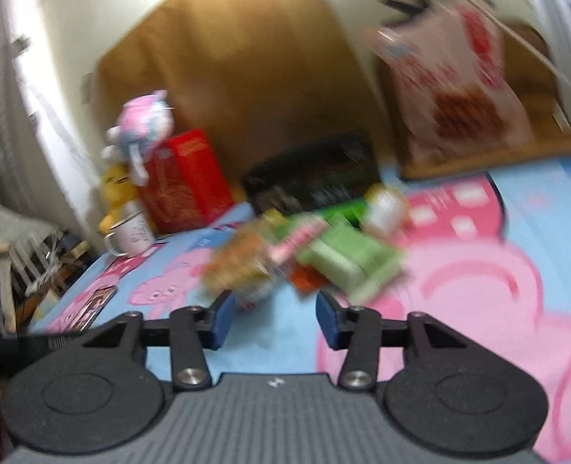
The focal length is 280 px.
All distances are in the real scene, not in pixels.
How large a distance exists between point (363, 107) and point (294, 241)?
12.80 inches

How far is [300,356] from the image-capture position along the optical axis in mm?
172

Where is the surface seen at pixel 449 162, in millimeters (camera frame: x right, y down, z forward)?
(225, -94, 328)

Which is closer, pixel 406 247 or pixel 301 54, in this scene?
pixel 406 247

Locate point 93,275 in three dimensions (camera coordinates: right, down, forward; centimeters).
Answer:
(-45.9, 10.7, 55.3)

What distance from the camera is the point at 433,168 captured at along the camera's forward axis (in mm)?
331

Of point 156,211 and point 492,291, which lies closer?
point 492,291

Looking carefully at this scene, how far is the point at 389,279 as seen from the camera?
20.0 centimetres

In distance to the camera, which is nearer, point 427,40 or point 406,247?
point 406,247

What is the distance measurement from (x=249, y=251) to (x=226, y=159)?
1.406 ft

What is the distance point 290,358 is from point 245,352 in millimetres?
40

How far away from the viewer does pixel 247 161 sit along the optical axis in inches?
22.93

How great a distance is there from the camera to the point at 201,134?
536mm

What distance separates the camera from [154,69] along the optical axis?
52.3 centimetres

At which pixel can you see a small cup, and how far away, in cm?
[134, 235], 54.7 cm

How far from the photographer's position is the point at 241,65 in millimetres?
465

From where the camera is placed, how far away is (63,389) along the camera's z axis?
3.9 cm

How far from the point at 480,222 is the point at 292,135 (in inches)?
15.56

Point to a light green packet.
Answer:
[352,262]
